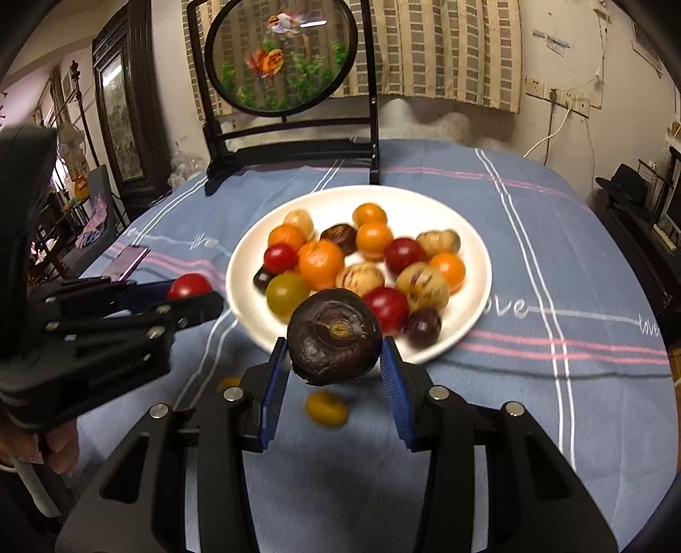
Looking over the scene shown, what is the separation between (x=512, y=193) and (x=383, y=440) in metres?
0.401

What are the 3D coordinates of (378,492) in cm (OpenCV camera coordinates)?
(2.6, 13.4, 12.1)

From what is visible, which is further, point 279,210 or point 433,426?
point 279,210

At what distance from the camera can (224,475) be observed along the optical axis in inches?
1.64

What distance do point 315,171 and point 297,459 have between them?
466mm

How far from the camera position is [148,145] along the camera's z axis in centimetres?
105.2

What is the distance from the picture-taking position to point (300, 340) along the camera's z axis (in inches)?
4.33

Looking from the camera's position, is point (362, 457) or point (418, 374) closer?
point (418, 374)

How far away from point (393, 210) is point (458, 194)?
12.6cm

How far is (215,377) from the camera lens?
0.192 meters

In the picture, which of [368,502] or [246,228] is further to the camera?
[246,228]

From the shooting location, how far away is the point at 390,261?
0.227 m

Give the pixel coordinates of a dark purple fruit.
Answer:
(334, 336)

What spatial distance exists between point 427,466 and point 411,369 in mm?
102

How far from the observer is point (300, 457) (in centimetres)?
14.4

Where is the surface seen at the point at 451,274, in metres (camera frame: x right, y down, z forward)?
(0.097, -0.003, 0.208)

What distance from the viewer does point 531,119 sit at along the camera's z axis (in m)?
0.678

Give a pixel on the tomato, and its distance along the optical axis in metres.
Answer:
[188,286], 0.144 metres

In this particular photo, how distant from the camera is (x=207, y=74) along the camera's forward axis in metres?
0.357
